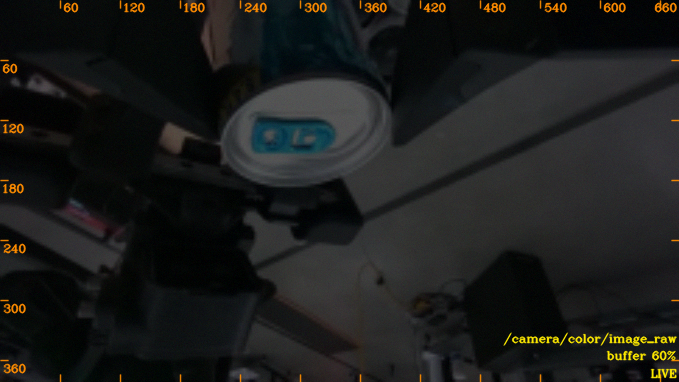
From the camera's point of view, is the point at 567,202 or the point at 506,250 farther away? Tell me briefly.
Probably the point at 506,250.
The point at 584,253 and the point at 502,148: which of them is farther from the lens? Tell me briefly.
The point at 584,253 is more distant.
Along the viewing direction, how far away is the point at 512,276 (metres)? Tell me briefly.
It's about 2.09m away.
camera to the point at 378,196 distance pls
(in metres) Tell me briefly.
About 1.97m.
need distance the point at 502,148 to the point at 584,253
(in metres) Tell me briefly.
That's roughly 1.12m.
